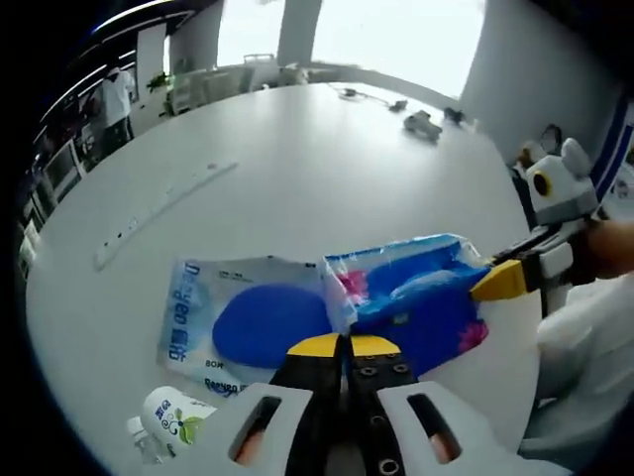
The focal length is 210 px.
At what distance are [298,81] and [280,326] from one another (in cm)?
207.1

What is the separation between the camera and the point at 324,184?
30.1 centimetres

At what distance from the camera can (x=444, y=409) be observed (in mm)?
44

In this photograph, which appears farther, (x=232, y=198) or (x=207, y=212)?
(x=232, y=198)

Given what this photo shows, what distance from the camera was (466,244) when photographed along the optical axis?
0.171 metres

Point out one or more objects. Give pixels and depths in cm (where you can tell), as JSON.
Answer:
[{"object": "blue tissue pack", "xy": [416, 297], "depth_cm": 13.1}, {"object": "clear ruler", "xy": [150, 214]}, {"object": "small white bottle", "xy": [170, 421]}]

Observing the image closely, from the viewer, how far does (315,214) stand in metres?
0.257

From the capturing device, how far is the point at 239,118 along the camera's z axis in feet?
1.551

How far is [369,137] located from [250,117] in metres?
0.342

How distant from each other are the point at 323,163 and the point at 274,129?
199mm

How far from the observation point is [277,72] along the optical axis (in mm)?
1525

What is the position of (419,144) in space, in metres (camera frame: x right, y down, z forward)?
(0.228, -0.279, 0.507)

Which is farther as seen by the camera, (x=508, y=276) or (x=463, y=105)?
(x=463, y=105)

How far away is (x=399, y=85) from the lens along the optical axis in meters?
1.576

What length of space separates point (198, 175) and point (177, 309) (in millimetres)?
248

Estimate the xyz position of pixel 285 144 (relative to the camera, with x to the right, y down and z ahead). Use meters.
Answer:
(-0.103, -0.199, 0.377)

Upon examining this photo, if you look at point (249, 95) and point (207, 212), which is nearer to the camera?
point (207, 212)

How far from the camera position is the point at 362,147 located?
1.353 ft
